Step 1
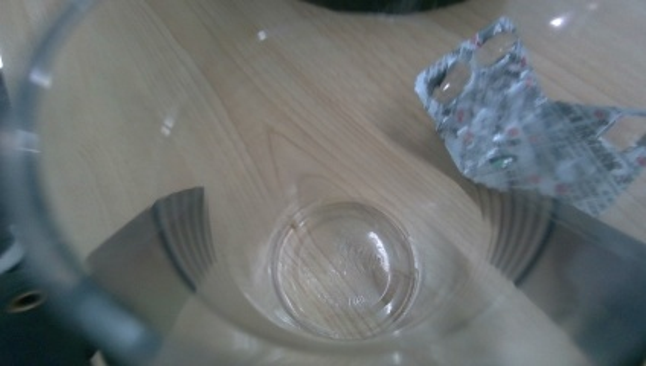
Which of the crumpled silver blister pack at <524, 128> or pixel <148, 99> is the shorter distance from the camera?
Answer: the crumpled silver blister pack at <524, 128>
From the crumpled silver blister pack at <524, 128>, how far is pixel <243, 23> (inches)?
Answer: 6.2 inches
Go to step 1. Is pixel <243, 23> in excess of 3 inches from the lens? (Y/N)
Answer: Y
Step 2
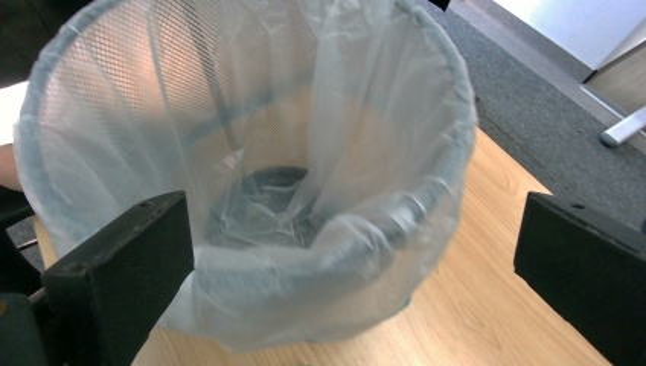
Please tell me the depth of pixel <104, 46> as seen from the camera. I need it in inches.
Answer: 8.1 inches
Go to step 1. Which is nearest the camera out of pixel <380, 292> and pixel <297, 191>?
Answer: pixel <380, 292>
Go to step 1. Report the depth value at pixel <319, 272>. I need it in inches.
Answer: 4.6 inches
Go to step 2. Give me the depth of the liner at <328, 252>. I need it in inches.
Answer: 5.1 inches
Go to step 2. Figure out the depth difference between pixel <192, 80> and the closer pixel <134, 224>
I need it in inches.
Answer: 8.2 inches
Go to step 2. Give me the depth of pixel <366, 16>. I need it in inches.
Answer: 9.0 inches
